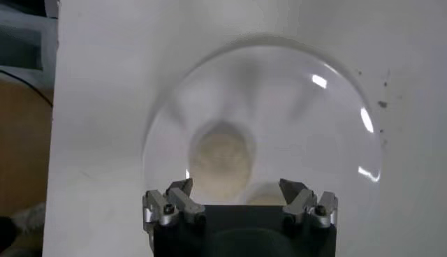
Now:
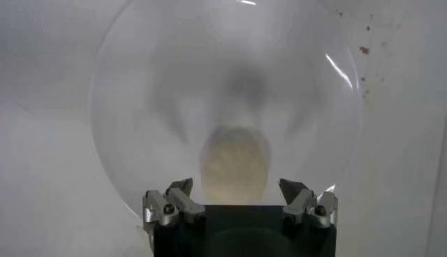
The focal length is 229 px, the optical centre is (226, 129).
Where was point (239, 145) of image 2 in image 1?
[270, 197]
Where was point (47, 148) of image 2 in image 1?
[105, 206]
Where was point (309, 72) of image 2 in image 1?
[332, 129]
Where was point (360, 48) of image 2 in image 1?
[379, 103]
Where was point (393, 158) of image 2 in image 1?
[410, 200]
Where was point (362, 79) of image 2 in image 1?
[380, 130]
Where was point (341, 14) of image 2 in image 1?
[360, 73]
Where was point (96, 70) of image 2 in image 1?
[147, 141]
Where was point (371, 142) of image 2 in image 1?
[389, 186]
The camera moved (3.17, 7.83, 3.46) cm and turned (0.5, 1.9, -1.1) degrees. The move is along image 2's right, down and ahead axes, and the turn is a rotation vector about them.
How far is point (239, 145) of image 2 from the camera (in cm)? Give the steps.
Match in image 1: (270, 197)
Lens distortion: small
With the camera's turn undone = (270, 197) rotated by (-0.5, -1.9, 1.1) degrees = (261, 200)
Disparity in y = 200 - 145 = 55 px
Pixels from centre = 200 - 129 = 71 px
Depth = (focal length · move down - pixels from centre · move ahead) / disparity = (229 · 7.83 - 71 · 3.46) / 55 = (1793.07 - 245.66) / 55 = 1547.41 / 55 = 28.1 cm
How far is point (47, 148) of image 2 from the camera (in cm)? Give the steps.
Match in image 1: (105, 206)
Lens distortion: small
With the camera's turn undone = (105, 206) rotated by (-0.5, -1.9, 1.1) degrees = (93, 207)
Disparity in y = 207 - 148 = 59 px
Pixels from centre = 207 - 129 = 78 px
Depth = (focal length · move down - pixels from centre · move ahead) / disparity = (229 · 7.83 - 78 · 3.46) / 59 = (1793.07 - 269.88) / 59 = 1523.19 / 59 = 25.8 cm
